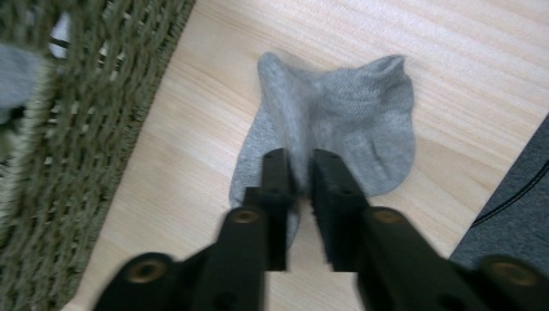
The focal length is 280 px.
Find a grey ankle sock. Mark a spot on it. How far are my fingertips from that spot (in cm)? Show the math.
Where the fingertips would meet: at (296, 171), depth ≈ 11.2 cm
Grey ankle sock: at (337, 122), depth ≈ 13.7 cm
Ahead = object depth - fingertip depth = 13.7 - 11.2 = 2.5 cm
Right of the fingertips ≈ 2.2 cm
Down from the fingertips ≈ -2.2 cm
Distance = √(ahead² + right² + down²) = √(2.5² + 2.2² + (-2.2)²) = 4.0 cm
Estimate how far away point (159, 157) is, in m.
0.17
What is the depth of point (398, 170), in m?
0.13
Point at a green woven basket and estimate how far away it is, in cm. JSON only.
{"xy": [78, 97], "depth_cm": 11.9}
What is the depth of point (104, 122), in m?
0.14
